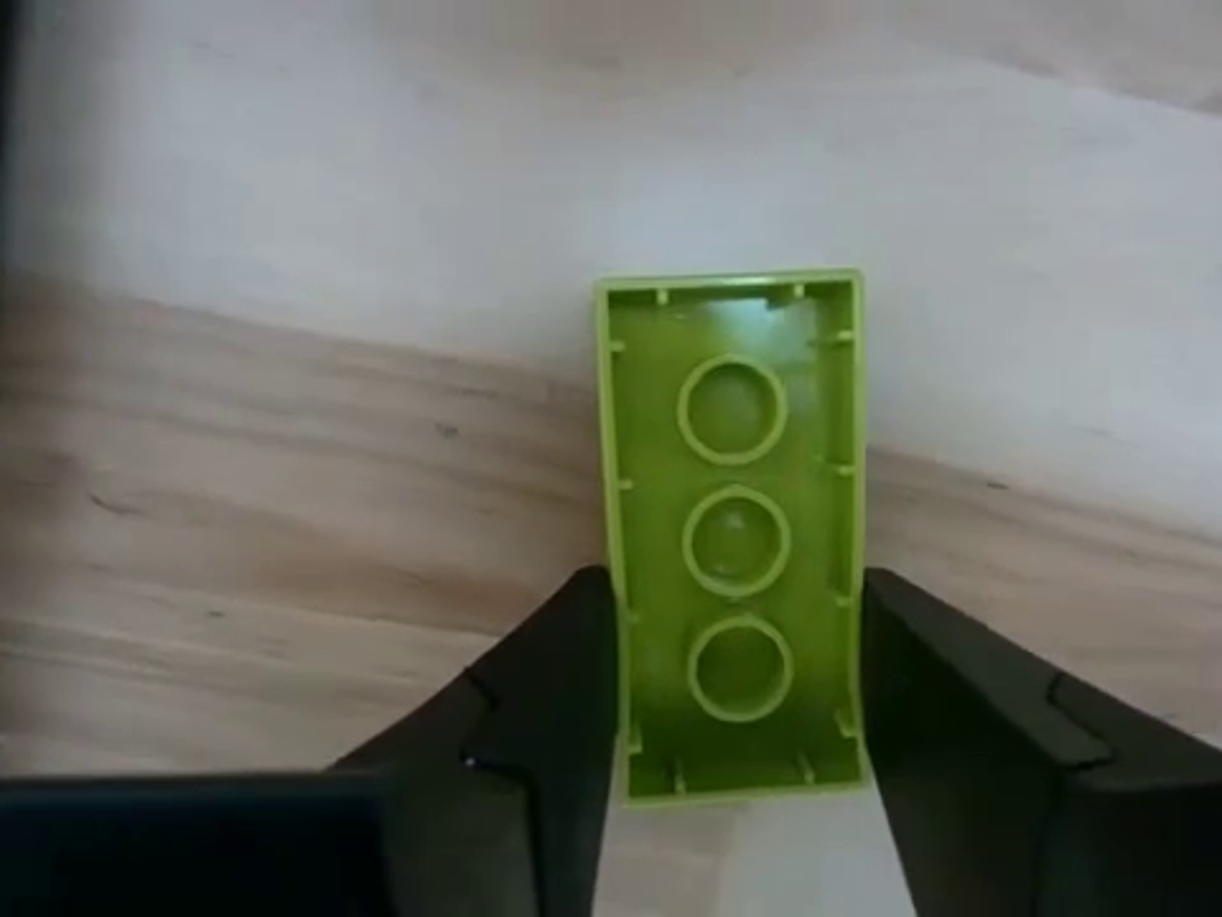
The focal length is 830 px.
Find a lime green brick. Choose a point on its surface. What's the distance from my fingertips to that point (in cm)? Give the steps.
Where the fingertips would meet: pixel (743, 610), depth: about 11.0 cm
Lime green brick: pixel (734, 599), depth: about 10.1 cm
Forward = object depth - fingertip depth = 10.1 - 11.0 = -0.9 cm
Right of the fingertips: about -0.2 cm
Down from the fingertips: about -0.3 cm
Total distance = sqrt(forward^2 + right^2 + down^2) = sqrt((-0.9)^2 + (-0.2)^2 + (-0.3)^2) = 1.0 cm
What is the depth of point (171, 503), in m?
0.104
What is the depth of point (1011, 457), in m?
0.113
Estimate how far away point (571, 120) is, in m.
0.103
